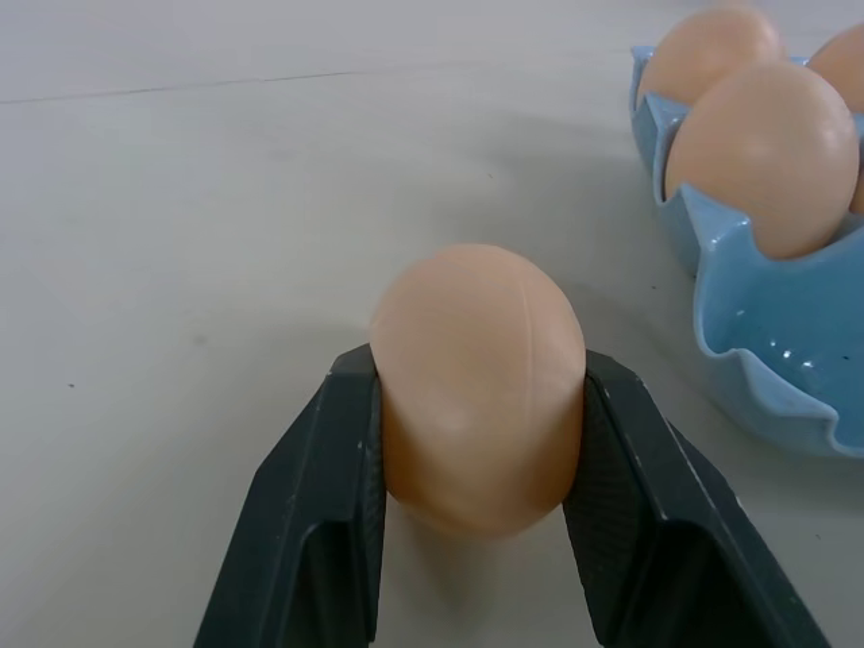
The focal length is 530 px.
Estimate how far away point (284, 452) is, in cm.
6.7
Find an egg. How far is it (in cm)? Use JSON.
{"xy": [475, 336], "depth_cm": 7.6}
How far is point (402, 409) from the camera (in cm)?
7.7
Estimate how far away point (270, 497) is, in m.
0.063
